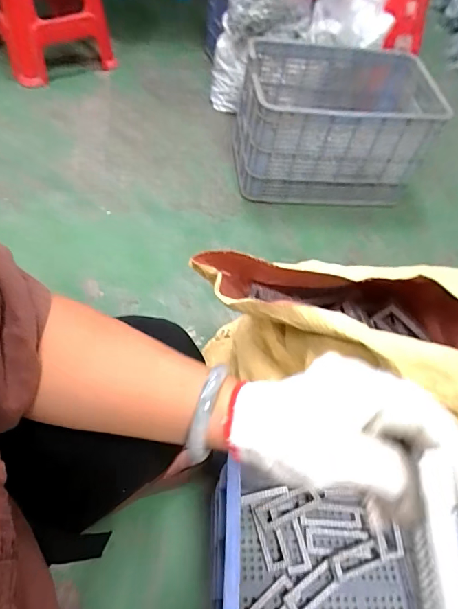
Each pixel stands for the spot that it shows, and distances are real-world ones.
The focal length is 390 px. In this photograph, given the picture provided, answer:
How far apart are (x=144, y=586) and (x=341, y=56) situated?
1.507 m

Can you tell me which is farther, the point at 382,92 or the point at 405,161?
the point at 382,92

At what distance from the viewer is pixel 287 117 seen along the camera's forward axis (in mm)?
1095

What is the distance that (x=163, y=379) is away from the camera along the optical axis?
0.249m

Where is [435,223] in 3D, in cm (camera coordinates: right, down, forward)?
(67.0, -24.5, 136.9)

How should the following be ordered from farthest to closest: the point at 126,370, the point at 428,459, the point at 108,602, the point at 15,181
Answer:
the point at 15,181, the point at 108,602, the point at 126,370, the point at 428,459

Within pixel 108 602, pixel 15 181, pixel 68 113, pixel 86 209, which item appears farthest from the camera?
pixel 68 113

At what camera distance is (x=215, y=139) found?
147.9cm

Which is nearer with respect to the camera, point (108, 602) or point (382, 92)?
point (108, 602)

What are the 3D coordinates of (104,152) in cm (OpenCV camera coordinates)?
(-40.8, -47.3, 133.5)

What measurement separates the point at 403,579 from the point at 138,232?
0.998 m

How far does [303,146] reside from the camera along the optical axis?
115.5 centimetres

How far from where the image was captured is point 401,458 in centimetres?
20.9

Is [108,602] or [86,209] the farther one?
[86,209]

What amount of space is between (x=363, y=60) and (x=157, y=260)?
87.6 cm

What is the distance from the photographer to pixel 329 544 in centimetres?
65.0

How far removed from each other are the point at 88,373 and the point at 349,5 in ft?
5.183

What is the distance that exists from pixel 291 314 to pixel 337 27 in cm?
142.5

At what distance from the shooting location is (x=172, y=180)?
129.8 centimetres

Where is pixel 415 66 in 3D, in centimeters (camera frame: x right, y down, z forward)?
(54.6, -68.4, 130.8)

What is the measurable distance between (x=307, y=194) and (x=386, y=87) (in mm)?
433

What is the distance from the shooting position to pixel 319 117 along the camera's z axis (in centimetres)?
109.0

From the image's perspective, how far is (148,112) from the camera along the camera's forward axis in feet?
4.969
